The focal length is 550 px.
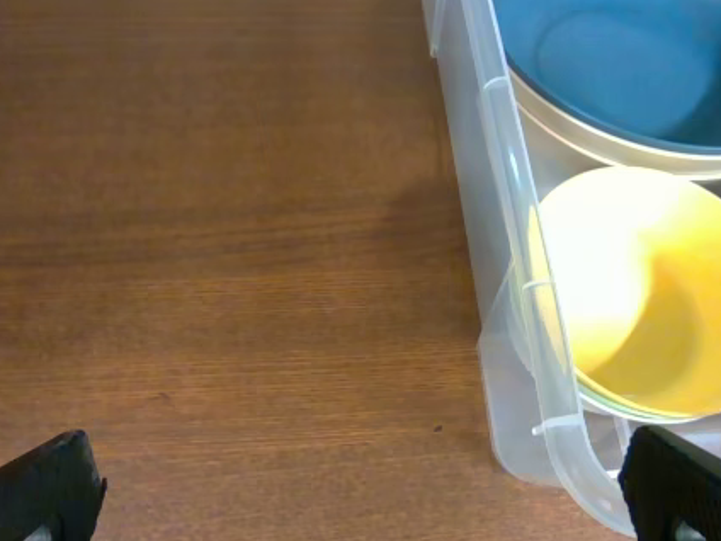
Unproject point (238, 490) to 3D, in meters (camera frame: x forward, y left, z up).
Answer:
(0.271, 0.059, -0.107)

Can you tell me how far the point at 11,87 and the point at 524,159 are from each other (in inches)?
13.66

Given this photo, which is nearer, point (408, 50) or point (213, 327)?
point (213, 327)

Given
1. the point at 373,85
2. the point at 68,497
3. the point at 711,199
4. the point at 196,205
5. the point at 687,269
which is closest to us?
the point at 68,497

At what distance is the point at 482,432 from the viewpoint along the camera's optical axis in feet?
0.934

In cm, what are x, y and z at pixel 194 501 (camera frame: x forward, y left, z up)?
(26.8, 8.0, -11.1)

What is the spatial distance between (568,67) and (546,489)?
0.834ft

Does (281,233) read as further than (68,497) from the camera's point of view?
Yes

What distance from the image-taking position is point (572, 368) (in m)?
0.163

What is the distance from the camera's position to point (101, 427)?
0.280m

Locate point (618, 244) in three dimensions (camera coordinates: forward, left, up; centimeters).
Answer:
(29.9, -14.1, 1.4)

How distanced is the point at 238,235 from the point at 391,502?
169 mm

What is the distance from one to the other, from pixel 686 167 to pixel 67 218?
34.0 cm

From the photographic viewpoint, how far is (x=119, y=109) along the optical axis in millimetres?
359

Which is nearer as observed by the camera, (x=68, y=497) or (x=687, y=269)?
(x=68, y=497)

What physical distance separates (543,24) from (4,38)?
36.7 cm

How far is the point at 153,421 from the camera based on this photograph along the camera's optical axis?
28.3 centimetres

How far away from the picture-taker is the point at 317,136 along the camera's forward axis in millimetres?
355

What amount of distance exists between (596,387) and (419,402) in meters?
0.097

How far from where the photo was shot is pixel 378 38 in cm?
39.0

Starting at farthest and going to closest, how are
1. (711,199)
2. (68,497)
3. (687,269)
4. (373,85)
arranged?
(373,85) > (687,269) > (711,199) > (68,497)

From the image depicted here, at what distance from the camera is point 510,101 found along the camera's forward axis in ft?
0.646

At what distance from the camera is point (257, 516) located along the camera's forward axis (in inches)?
10.49
